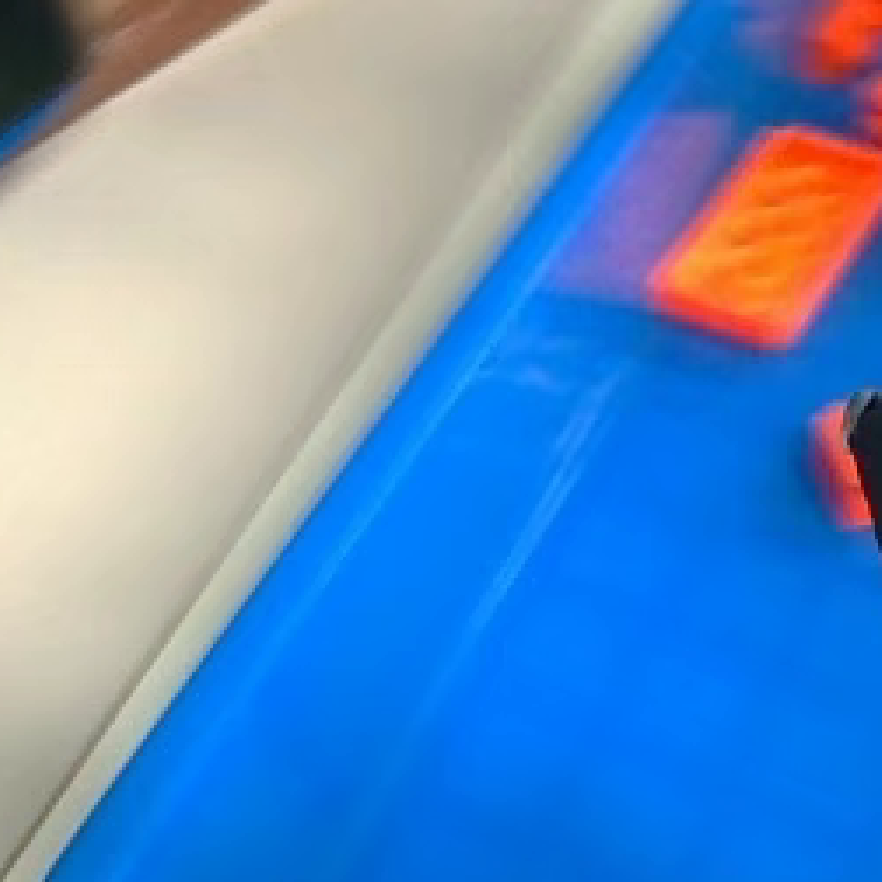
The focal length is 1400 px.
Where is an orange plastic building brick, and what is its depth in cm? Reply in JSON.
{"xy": [792, 215], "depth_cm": 29.9}
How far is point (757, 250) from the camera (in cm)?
29.3
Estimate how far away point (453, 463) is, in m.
0.232
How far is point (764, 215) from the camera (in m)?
0.301
